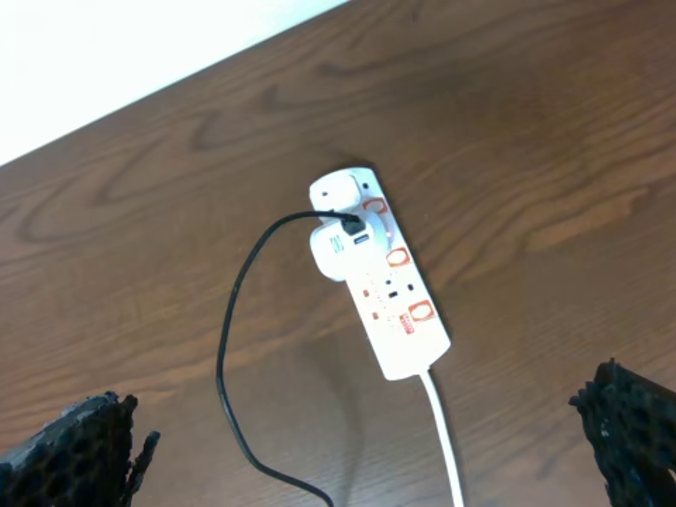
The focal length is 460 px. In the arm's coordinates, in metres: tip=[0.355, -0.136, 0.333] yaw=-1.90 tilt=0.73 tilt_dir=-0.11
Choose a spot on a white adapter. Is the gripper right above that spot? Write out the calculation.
White adapter: pixel (365, 258)
Where the gripper would land: (411, 394)
Error right in the picture ≈ -0.034 m
Error up in the picture ≈ 0.115 m
Picture right, in the arm's axes = (cos(yaw), sin(yaw)) = (cos(-1.90), sin(-1.90)) = (-0.323, -0.946)
Picture up, in the arm's axes = (-sin(yaw), cos(yaw)) = (0.946, -0.323)
Move = error right * picture right + error up * picture up = -0.034 * (-0.323, -0.946) + 0.115 * (0.946, -0.323) = (0.120, -0.005) m
Target = tip + move = (0.355, -0.136) + (0.120, -0.005) = (0.475, -0.141) m
Length of the move = sqrt(0.120^2 + (-0.005)^2) = 0.120 m
Lined up (within 0.02 m)? 0.120 >= 0.02, so no
